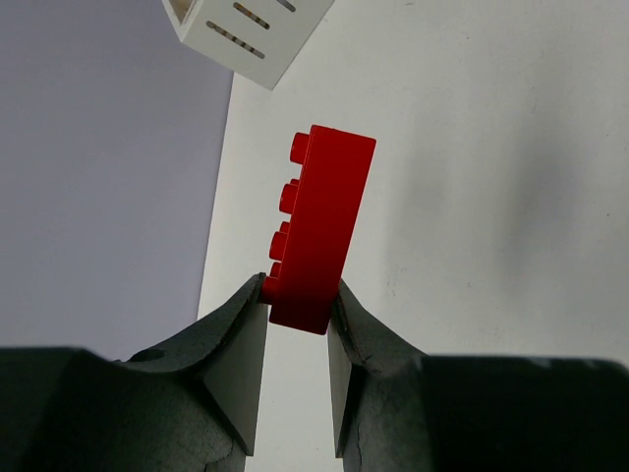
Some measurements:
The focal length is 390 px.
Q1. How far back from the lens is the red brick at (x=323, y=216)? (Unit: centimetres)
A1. 11.6

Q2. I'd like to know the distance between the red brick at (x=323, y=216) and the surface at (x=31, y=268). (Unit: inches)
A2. 16.6

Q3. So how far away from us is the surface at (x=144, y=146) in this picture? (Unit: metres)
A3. 0.487

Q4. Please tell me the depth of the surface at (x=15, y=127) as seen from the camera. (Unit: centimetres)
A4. 39.3

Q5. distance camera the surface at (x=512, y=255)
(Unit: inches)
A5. 10.6

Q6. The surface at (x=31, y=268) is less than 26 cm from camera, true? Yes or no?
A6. No.

